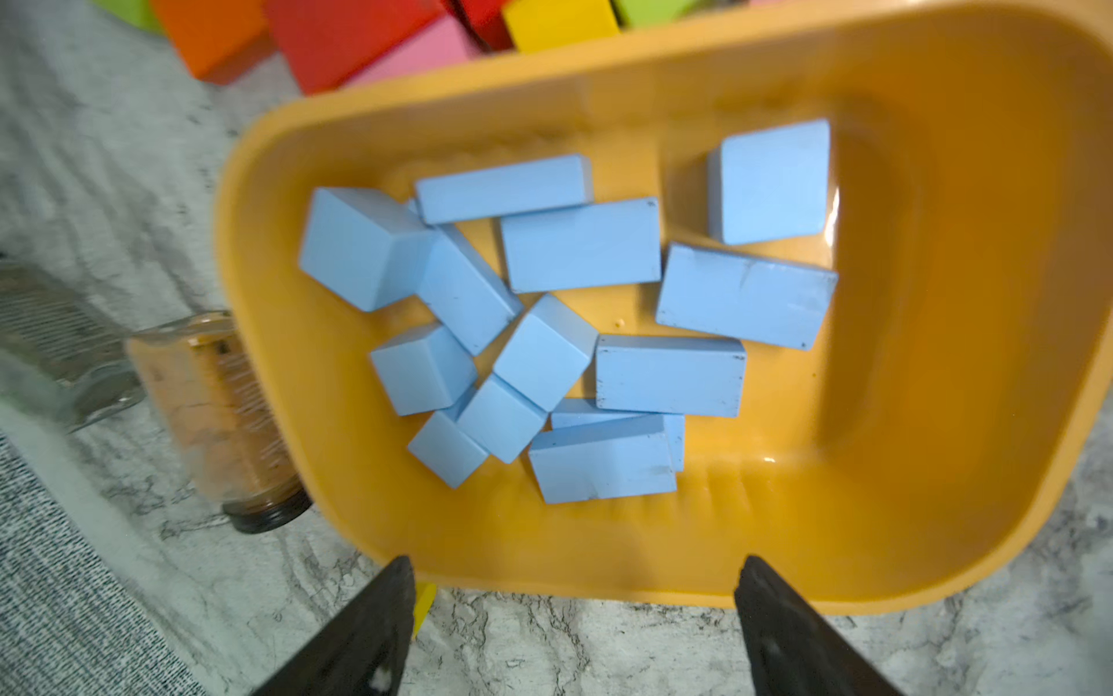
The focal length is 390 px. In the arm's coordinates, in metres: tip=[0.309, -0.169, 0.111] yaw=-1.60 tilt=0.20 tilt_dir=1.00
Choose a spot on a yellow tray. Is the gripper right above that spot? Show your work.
Yellow tray: at (887, 470)
Spot straight below the gripper: (600, 406)
Offset right in the image: about 0.115 m
Offset up in the image: about -0.015 m
Image right, in the arm's axes = (cos(yaw), sin(yaw)) = (cos(-1.60), sin(-1.60)) = (-0.029, -1.000)
Image up, in the arm's axes = (-sin(yaw), cos(yaw)) = (1.000, -0.029)
Move = offset right * image right + offset up * image up = 0.115 * (-0.029, -1.000) + (-0.015) * (1.000, -0.029) = (-0.018, -0.115) m
New position = tip + move = (0.309, -0.169) + (-0.018, -0.115) = (0.291, -0.284) m
Length of the move = sqrt((-0.018)^2 + (-0.115)^2) = 0.116 m
Lined up (within 0.02 m)? 0.116 >= 0.02, so no
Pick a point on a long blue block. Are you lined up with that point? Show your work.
Long blue block: at (655, 373)
Spot straight below the gripper: (600, 406)
Offset right in the image: about 0.023 m
Offset up in the image: about 0.017 m
Image right, in the arm's axes = (cos(yaw), sin(yaw)) = (cos(-1.60), sin(-1.60)) = (-0.029, -1.000)
Image up, in the arm's axes = (-sin(yaw), cos(yaw)) = (1.000, -0.029)
Move = offset right * image right + offset up * image up = 0.023 * (-0.029, -1.000) + 0.017 * (1.000, -0.029) = (0.016, -0.023) m
New position = tip + move = (0.309, -0.169) + (0.016, -0.023) = (0.325, -0.192) m
Length of the move = sqrt(0.016^2 + (-0.023)^2) = 0.028 m
Lined up (within 0.02 m)? 0.028 >= 0.02, so no
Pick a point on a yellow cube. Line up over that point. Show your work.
Yellow cube: at (542, 22)
Spot straight below the gripper: (600, 406)
Offset right in the image: about -0.019 m
Offset up in the image: about 0.126 m
Image right, in the arm's axes = (cos(yaw), sin(yaw)) = (cos(-1.60), sin(-1.60)) = (-0.029, -1.000)
Image up, in the arm's axes = (-sin(yaw), cos(yaw)) = (1.000, -0.029)
Move = offset right * image right + offset up * image up = -0.019 * (-0.029, -1.000) + 0.126 * (1.000, -0.029) = (0.127, 0.015) m
New position = tip + move = (0.309, -0.169) + (0.127, 0.015) = (0.436, -0.154) m
Length of the move = sqrt(0.127^2 + 0.015^2) = 0.128 m
Lined up already (within 0.02 m)? 0.128 >= 0.02, so no
